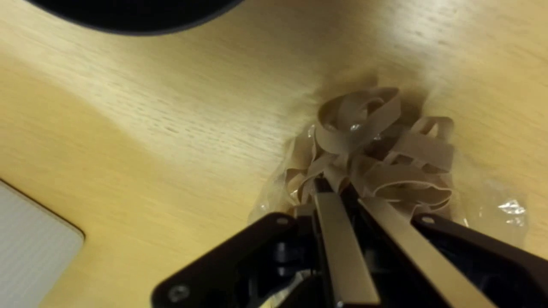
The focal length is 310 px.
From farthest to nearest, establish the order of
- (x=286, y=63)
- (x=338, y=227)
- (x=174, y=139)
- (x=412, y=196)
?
(x=174, y=139) → (x=286, y=63) → (x=412, y=196) → (x=338, y=227)

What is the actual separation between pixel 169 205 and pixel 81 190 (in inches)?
3.36

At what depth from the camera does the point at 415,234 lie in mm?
104

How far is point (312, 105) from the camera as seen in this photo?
20.6 centimetres

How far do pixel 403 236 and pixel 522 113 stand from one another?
14.4cm

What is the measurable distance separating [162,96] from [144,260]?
0.20m

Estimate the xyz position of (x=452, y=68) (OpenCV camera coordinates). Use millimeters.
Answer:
(101, -50, 180)

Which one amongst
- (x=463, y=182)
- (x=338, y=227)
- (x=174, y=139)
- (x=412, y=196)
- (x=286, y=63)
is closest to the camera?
(x=338, y=227)

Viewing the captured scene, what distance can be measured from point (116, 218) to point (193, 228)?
0.08m

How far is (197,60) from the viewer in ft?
0.66

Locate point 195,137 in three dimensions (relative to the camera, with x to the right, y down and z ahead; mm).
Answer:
(-61, -14, 236)

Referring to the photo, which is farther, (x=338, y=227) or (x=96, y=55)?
(x=96, y=55)

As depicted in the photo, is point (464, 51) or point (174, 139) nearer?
point (464, 51)

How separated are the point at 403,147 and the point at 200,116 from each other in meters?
0.14

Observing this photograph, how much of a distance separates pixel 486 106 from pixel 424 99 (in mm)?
36

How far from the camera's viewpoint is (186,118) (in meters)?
0.23

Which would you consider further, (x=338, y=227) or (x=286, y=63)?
(x=286, y=63)

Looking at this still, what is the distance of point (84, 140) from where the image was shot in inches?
10.07

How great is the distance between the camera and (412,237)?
10.3 cm

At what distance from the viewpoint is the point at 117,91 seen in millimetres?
225

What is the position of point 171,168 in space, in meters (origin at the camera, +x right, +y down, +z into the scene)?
(-0.085, 0.011, 0.257)

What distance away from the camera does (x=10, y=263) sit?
264 millimetres

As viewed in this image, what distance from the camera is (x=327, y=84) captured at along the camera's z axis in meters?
0.20
